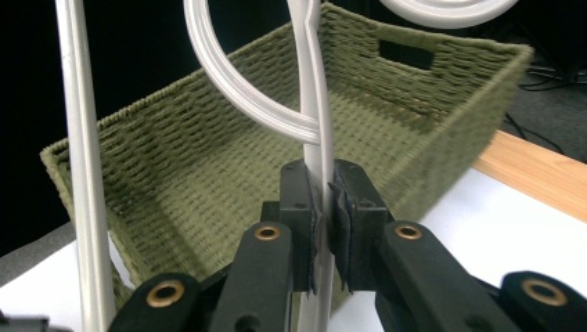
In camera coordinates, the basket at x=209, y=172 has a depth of 39 centimeters.
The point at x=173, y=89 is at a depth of 33 centimeters.
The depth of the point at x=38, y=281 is 33 centimeters.
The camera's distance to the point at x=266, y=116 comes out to 9 centimeters.
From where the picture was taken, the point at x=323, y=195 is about 10 centimeters away.
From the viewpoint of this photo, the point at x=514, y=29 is 154 centimeters away.
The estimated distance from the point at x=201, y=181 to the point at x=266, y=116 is 31 centimeters.
